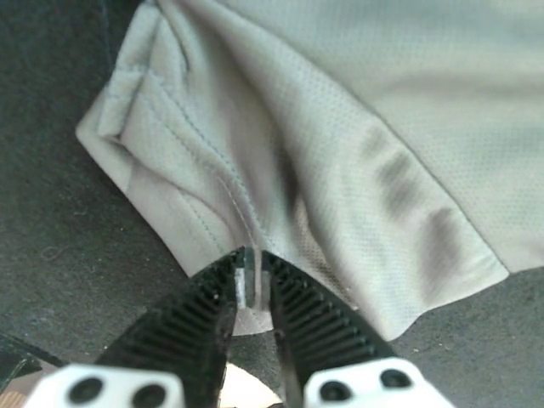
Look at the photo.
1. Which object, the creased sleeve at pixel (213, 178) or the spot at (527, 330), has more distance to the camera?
spot at (527, 330)
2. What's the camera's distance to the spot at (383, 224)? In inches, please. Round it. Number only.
5
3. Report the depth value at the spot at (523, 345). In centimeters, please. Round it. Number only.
17
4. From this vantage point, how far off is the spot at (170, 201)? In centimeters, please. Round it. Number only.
13
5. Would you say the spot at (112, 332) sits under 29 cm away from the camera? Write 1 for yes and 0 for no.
1
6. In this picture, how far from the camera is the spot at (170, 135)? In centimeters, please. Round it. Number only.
12
